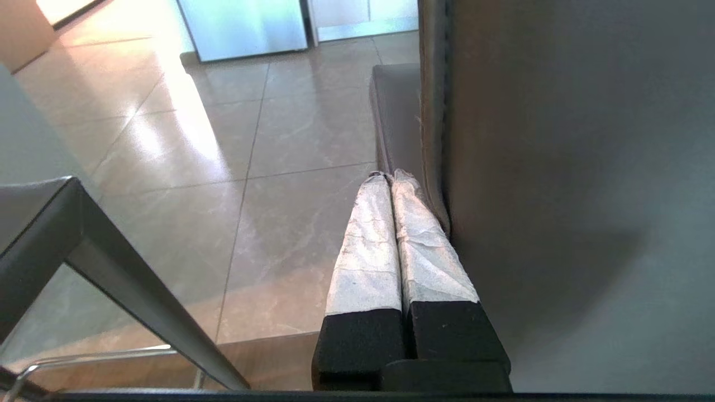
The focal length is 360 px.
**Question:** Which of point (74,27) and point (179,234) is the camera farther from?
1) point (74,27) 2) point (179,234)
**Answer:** 1) point (74,27)

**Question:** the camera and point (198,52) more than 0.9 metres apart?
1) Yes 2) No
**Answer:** 1) Yes

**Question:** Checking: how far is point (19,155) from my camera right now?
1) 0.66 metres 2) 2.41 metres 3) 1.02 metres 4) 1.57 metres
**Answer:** 3) 1.02 metres

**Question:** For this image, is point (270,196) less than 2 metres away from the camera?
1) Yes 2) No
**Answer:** 1) Yes

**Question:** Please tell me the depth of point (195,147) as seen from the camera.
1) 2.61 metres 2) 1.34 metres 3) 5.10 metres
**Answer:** 2) 1.34 metres

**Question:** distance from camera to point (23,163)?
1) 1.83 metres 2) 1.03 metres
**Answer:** 2) 1.03 metres

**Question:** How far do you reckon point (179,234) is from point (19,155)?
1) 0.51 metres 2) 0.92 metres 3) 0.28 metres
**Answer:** 1) 0.51 metres

